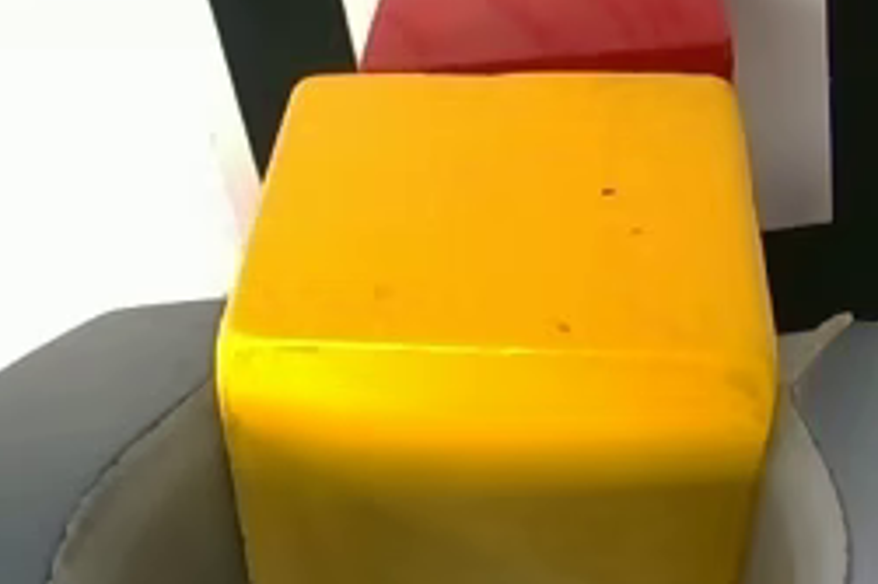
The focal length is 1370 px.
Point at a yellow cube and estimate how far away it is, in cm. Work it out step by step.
Position in the image: (501, 375)
Edges: (214, 375), (777, 395)
Apparent size = √((777 - 214)² + (395 - 375)²) = 563 px
Real size ≈ 4.0 cm
Depth = focal length · real size / apparent size = 1370 · 4.0 / 563 = 9.7 cm
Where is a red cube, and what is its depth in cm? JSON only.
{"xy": [543, 1], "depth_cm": 16.0}
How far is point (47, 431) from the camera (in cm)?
10.1
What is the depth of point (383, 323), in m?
0.10
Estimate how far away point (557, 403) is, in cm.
9.5
